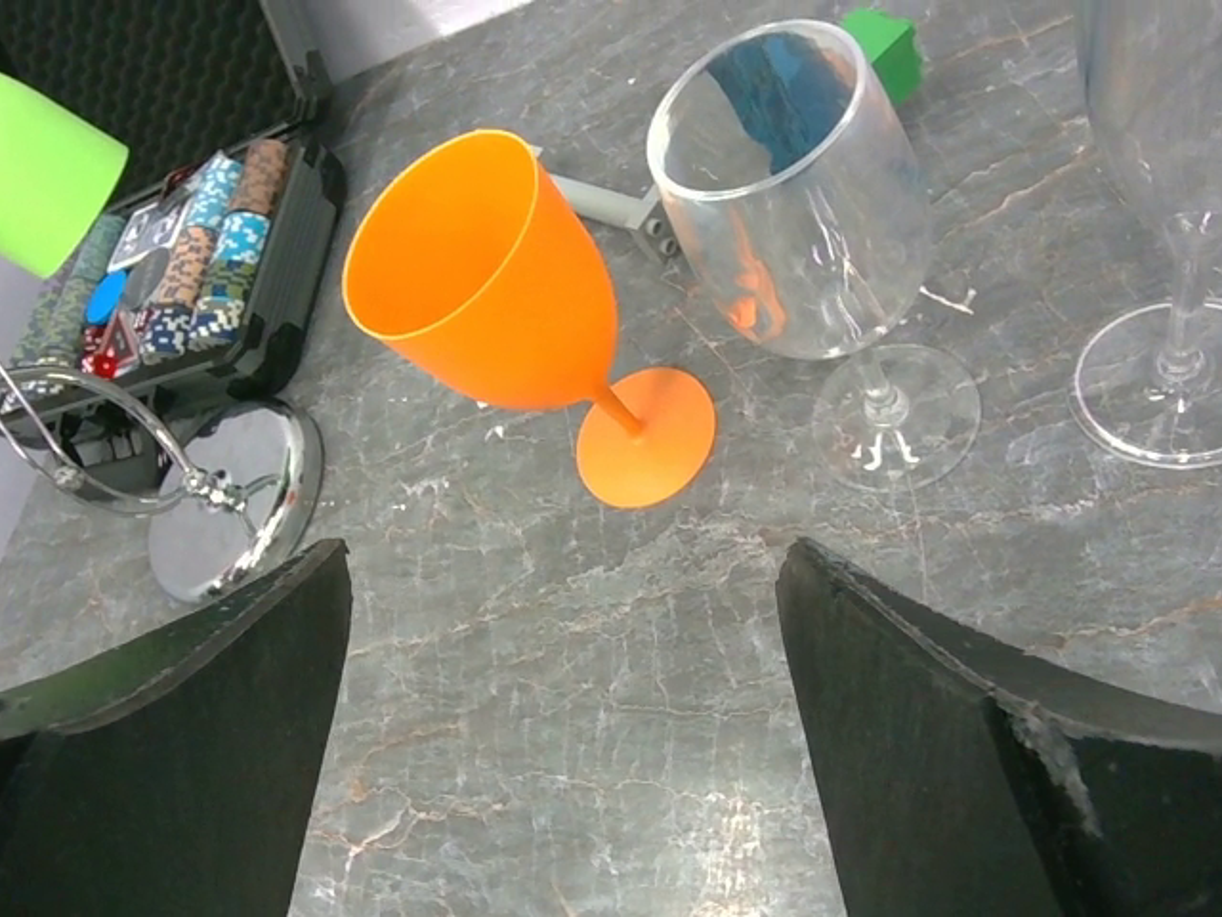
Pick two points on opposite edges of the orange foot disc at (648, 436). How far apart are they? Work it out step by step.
Real size ≈ 7.4 cm
Endpoints: (592, 493), (700, 385)
Size in pixels = √((700 - 592)² + (493 - 385)²) = 153 px
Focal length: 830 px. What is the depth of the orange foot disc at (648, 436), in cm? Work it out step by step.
Distance from the camera = focal length · real size / size in pixels = 830 · 7.4 / 153 = 40.1 cm
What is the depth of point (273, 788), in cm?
11.0
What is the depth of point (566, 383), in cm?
30.5
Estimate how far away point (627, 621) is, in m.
0.369
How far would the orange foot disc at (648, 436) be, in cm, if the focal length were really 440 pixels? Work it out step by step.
Distance from the camera = focal length · real size / size in pixels = 440 · 7.4 / 153 = 21.3 cm
